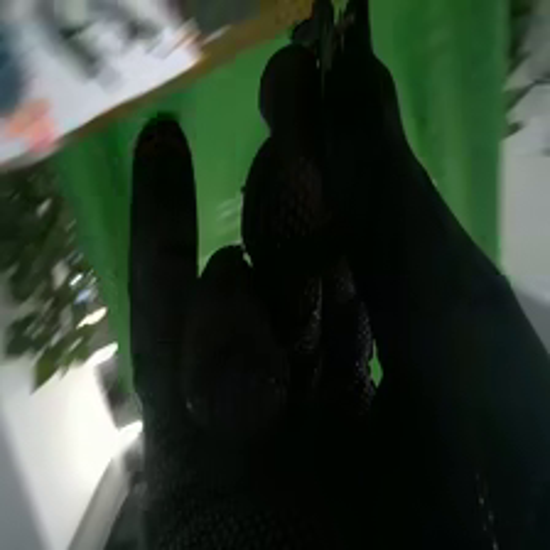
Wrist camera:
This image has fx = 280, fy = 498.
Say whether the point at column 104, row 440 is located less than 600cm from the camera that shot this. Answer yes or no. yes
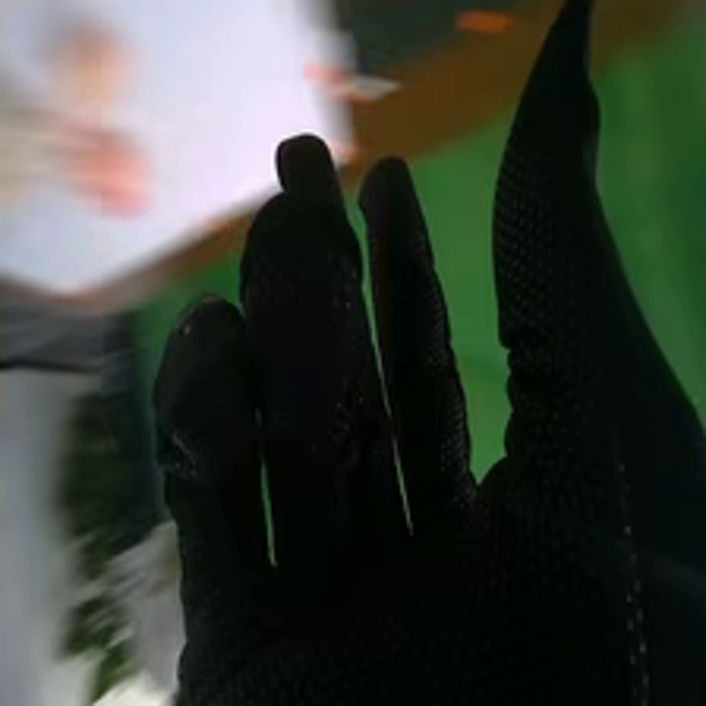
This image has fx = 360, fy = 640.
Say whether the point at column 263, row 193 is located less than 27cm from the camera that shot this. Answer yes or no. no
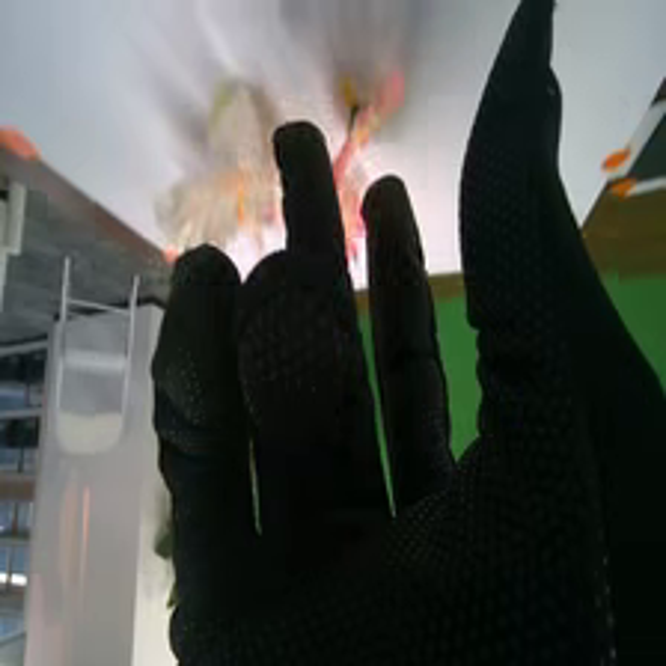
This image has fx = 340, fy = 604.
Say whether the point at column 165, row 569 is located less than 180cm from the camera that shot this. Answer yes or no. no
